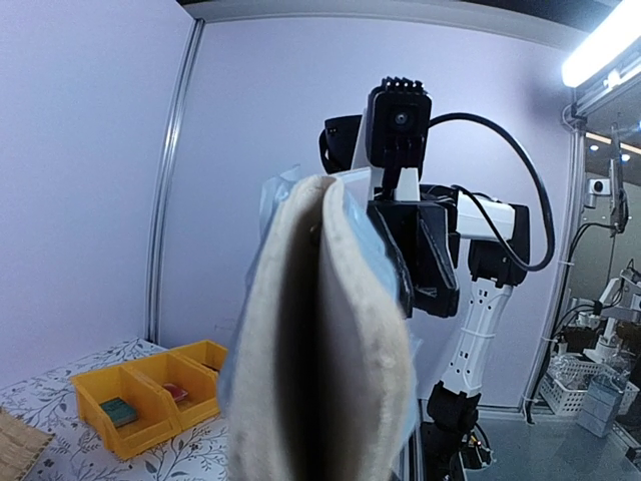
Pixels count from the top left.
What is the Euclidean distance between point (160, 214) and point (66, 407) (m)? 0.557 metres
How far from the camera would you say point (263, 104) is (m)? 0.805 metres
closer to camera: point (170, 461) or point (160, 214)? Point (170, 461)
I need the actual distance from point (436, 220) to point (263, 104), not the on-screen one. Use m. 0.718 metres
Work out how much farther point (216, 107) lies from the camera than point (66, 407) does. Use m. 0.384 metres
How far back from the lens is point (59, 441) (m)? 0.362 metres
Point (216, 107) and point (170, 461): distance (m)? 0.806 metres
